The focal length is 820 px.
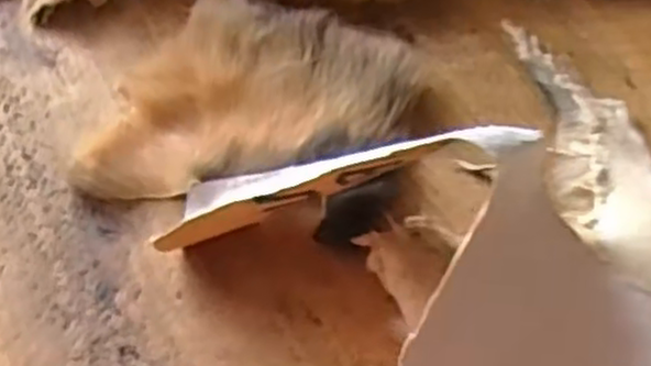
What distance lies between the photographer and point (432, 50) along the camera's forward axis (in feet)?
1.554

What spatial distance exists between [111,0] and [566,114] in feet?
0.897

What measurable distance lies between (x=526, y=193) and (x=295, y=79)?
143 millimetres

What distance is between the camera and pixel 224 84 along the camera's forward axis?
1.468ft

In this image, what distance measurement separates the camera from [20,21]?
49.2 cm

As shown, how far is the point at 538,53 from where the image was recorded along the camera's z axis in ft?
1.487

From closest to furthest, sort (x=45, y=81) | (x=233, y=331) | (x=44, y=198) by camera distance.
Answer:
1. (x=233, y=331)
2. (x=44, y=198)
3. (x=45, y=81)

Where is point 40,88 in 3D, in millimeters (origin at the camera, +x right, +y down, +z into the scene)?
(-163, -54, 464)

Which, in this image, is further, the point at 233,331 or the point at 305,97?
the point at 305,97

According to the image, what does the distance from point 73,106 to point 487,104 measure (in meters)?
0.230

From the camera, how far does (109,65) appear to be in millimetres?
472

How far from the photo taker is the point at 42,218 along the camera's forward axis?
41.7 centimetres

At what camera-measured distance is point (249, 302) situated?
392 mm

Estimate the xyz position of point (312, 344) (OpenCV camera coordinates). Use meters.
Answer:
(-0.006, 0.075, 0.381)

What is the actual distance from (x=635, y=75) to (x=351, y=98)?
0.161 meters

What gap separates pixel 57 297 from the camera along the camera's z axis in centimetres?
39.3

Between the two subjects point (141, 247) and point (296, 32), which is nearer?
point (141, 247)

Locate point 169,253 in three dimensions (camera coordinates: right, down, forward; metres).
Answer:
(-0.077, 0.035, 0.405)

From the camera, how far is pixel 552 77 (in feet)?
1.464

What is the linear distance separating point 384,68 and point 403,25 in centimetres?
5.3

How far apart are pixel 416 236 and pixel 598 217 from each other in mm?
91

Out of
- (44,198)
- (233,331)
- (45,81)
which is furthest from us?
(45,81)

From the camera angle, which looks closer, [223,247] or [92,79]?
[223,247]
